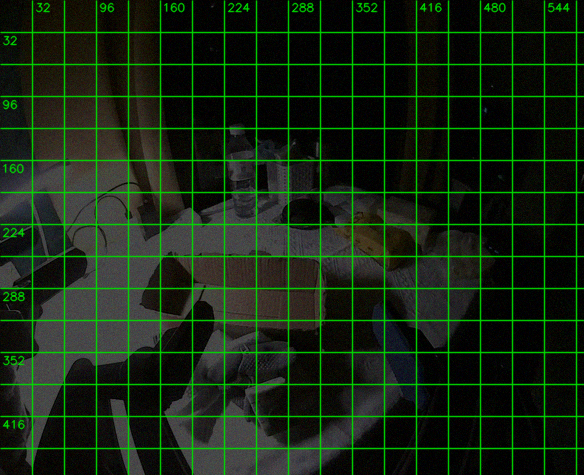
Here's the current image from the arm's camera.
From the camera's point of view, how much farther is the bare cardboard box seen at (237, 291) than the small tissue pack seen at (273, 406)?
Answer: 18.7 cm.
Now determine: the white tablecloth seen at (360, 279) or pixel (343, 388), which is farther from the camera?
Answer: The white tablecloth seen at (360, 279).
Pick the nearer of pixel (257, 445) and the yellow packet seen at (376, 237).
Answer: Pixel (257, 445).
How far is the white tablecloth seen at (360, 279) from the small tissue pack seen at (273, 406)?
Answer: 28.0 cm.
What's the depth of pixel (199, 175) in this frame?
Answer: 62.5 cm.
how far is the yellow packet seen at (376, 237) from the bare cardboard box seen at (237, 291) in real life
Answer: 27.5 cm.
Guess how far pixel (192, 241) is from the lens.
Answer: 52.0 cm.
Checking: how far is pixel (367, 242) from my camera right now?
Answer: 45.5 cm.
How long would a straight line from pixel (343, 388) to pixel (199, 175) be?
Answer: 60.0 cm.
